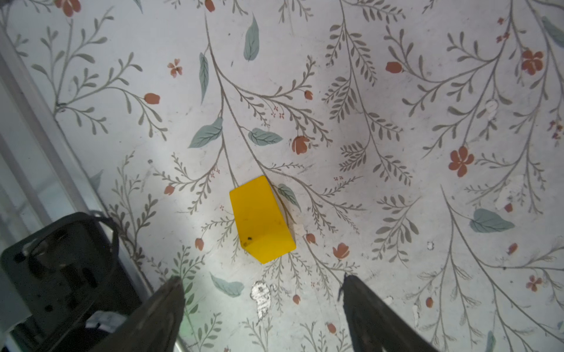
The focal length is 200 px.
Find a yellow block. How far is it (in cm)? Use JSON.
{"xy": [260, 219], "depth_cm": 12.5}
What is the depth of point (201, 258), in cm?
15.2
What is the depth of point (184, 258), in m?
0.152
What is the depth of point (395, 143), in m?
0.141
